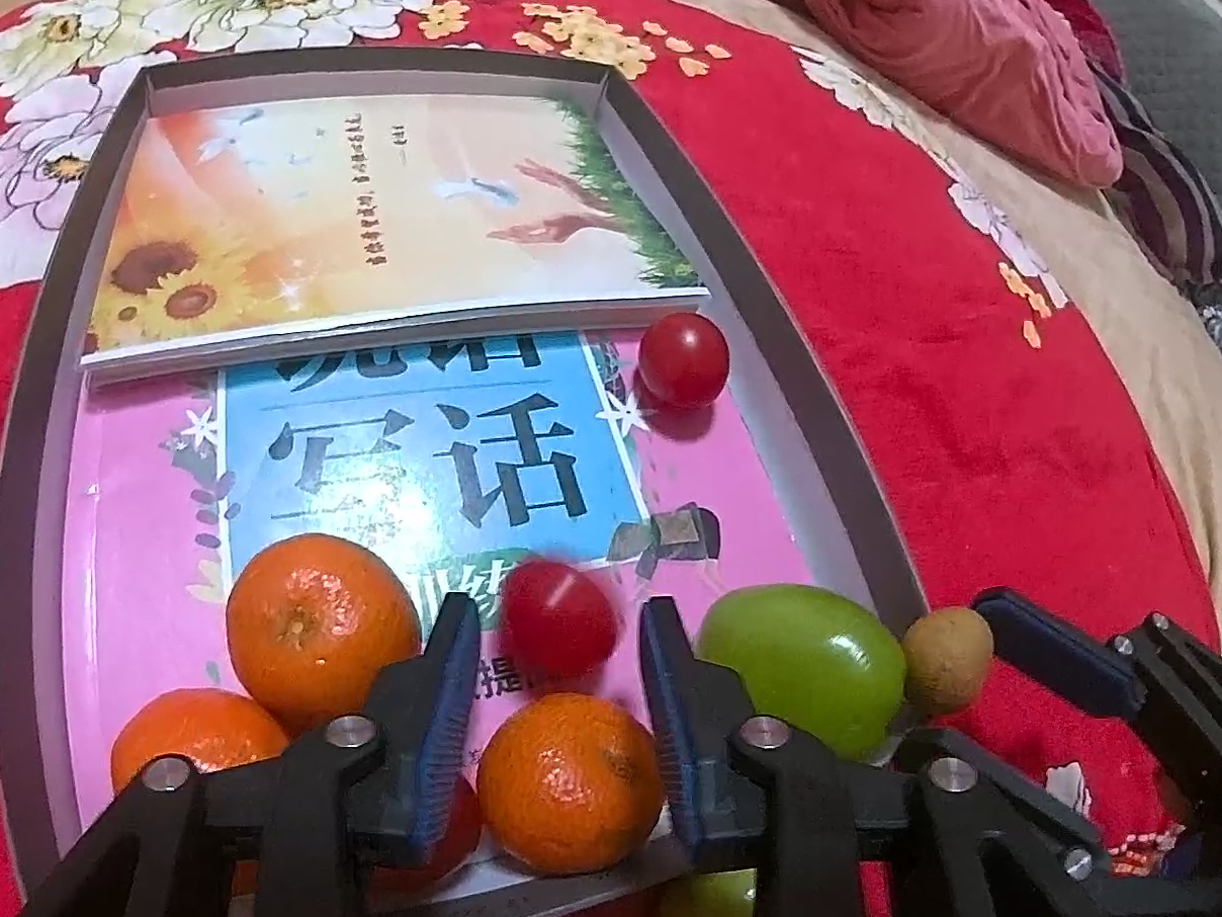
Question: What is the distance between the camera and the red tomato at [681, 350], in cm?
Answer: The depth is 18.3 cm.

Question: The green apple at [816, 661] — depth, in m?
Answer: I'd say 0.123 m.

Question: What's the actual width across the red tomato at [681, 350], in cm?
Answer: Just about 2.9 cm.

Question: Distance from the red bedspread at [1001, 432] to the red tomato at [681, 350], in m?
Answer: Approximately 0.179 m.

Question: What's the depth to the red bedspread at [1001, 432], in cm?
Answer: About 24.0 cm from the camera.

